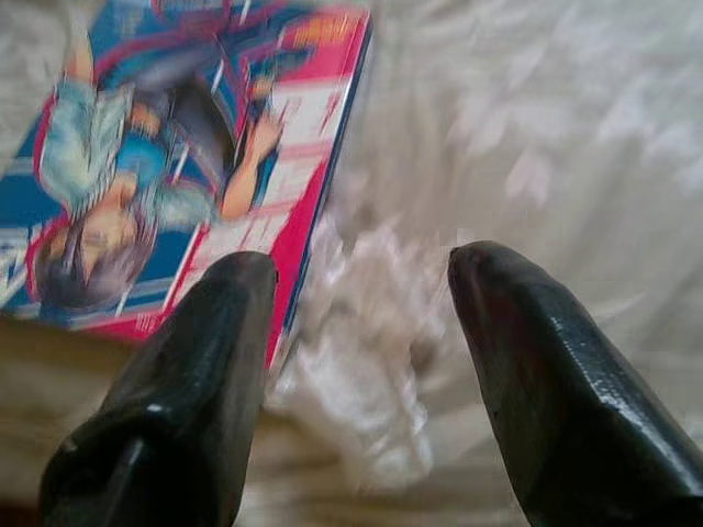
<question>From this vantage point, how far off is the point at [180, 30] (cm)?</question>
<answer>Approx. 25.3 centimetres.</answer>
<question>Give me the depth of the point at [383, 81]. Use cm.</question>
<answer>Approx. 25.0 centimetres.</answer>
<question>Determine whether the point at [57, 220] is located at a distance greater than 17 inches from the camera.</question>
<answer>No.</answer>
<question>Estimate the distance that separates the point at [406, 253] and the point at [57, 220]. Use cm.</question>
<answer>Approx. 16.3 centimetres.</answer>
